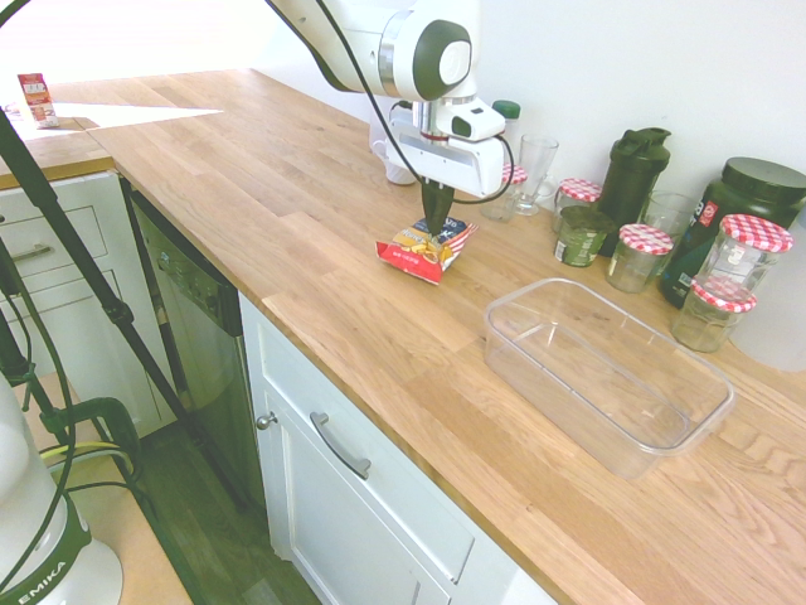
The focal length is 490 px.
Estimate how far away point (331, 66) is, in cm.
58.5
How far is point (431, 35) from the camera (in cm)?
52.1
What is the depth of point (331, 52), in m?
0.57
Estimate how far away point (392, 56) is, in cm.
53.7
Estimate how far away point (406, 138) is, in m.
0.73
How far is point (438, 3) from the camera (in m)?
0.55
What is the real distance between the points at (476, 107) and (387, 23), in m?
0.17
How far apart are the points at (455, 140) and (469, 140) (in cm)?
2.1
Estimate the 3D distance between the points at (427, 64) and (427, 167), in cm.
20.1
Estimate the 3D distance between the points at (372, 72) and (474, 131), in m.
0.15
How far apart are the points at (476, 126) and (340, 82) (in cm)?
17.9
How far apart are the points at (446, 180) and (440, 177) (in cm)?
1.2
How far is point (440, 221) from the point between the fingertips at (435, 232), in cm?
3.3
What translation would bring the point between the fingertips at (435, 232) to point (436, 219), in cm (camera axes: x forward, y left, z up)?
-2.9, 0.0, 1.6
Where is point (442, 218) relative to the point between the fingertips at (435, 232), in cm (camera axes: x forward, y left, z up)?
-2.8, -1.0, 1.8
